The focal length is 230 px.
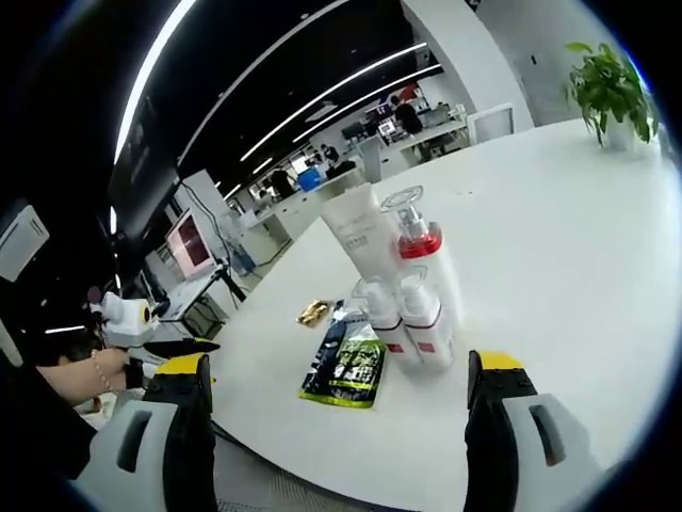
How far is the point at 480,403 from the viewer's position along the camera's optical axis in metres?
0.06

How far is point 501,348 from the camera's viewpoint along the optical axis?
0.566ft

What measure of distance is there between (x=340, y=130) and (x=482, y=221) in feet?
18.50

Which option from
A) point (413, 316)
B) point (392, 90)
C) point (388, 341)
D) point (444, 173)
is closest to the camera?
point (413, 316)

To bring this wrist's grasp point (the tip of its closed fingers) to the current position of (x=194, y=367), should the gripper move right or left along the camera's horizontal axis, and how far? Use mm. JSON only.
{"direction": "left", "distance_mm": 74}

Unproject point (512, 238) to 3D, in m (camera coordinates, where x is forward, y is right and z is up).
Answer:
(0.282, 0.279, 0.030)

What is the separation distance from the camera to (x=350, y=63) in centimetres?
311.2

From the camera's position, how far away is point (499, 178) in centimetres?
45.9

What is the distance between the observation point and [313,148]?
5.33m

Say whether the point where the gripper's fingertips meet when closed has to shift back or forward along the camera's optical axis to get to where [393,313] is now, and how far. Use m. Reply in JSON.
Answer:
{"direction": "forward", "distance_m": 0.052}

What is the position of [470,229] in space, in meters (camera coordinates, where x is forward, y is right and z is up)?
(0.369, 0.248, 0.051)

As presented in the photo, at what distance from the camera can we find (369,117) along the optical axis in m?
4.47

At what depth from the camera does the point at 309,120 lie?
497.0 cm

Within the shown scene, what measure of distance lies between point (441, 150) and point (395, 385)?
3505 mm

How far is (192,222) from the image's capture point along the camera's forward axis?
0.68m

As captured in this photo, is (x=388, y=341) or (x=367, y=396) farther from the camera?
(x=367, y=396)

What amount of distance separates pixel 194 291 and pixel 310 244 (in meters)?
0.46

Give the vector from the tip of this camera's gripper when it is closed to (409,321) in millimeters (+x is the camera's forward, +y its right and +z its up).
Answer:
(41, 46, 4)

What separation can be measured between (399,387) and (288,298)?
39.1cm

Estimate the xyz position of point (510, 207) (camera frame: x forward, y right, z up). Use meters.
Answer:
(0.342, 0.342, 0.098)

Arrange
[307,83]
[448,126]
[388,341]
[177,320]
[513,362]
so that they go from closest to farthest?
[513,362] → [388,341] → [177,320] → [448,126] → [307,83]

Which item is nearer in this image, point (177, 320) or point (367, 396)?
point (367, 396)

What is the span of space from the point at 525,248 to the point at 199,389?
38.6 cm

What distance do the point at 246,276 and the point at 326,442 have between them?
153.07 inches

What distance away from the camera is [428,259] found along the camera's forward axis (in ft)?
0.58

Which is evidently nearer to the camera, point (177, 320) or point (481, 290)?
point (481, 290)

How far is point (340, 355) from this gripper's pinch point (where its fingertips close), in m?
0.18
